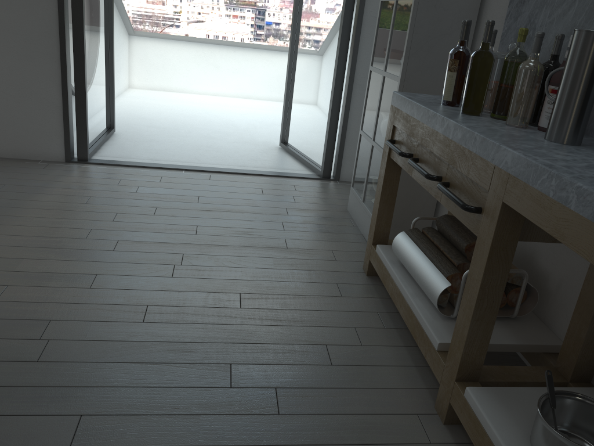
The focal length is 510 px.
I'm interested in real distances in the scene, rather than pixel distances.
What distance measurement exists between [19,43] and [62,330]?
2.56m

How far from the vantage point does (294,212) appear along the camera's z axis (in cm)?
351

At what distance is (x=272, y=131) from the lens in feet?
19.3

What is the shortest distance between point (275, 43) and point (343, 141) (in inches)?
650

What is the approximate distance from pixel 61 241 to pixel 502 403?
2251 mm

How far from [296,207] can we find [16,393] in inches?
87.9

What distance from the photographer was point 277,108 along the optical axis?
24.2 ft

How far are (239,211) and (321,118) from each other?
61.5 ft

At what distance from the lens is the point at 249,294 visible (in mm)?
2432

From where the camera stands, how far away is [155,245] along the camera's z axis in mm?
2802

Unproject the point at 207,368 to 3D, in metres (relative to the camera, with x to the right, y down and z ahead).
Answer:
(-0.33, 0.59, 1.90)

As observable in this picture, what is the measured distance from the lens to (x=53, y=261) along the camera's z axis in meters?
2.52

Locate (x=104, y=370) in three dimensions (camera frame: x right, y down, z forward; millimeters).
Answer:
(-686, 578, 1829)

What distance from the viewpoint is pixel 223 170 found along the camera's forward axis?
13.8 feet

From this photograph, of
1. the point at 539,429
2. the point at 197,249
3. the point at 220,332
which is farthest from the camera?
the point at 197,249

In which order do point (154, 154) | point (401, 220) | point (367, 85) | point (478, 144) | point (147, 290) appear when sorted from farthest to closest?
point (154, 154) → point (367, 85) → point (401, 220) → point (147, 290) → point (478, 144)

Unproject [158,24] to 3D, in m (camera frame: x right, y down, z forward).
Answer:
(-5.31, -7.02, 19.75)

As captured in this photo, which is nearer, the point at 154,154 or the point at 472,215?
the point at 472,215

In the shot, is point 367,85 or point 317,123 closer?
point 367,85

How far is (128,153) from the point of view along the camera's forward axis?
4.41 metres

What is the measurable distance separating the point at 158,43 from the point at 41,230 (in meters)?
5.28

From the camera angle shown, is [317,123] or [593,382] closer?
[593,382]

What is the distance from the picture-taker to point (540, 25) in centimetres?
215
